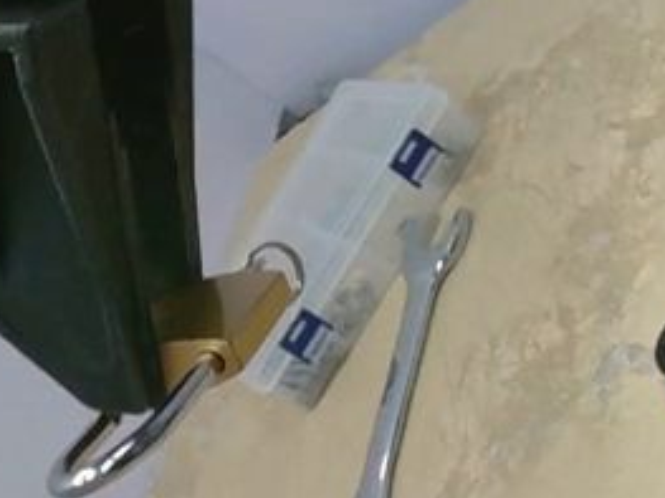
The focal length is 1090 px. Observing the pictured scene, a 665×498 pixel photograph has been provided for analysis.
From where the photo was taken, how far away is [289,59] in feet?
3.087

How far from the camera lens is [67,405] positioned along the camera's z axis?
763 millimetres

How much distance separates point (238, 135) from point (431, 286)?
40.0cm

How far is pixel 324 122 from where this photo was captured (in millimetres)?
745

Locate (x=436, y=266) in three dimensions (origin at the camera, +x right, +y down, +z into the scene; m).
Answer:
(0.055, 0.011, 0.607)

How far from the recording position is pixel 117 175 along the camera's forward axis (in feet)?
0.609

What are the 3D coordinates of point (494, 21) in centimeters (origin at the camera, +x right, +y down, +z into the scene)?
(10.0, -14.2, 72.6)

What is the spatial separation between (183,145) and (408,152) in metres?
0.412

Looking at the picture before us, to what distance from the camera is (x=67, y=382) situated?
0.658ft

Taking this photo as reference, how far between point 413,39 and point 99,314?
0.728 m

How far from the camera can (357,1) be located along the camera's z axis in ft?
2.857

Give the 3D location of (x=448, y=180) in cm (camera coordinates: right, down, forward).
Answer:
(6.5, -3.8, 64.8)

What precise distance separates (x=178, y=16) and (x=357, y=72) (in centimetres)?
72.1

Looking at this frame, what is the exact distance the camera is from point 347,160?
2.248 ft

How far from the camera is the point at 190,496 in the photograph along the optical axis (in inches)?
27.93

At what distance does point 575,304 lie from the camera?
505mm
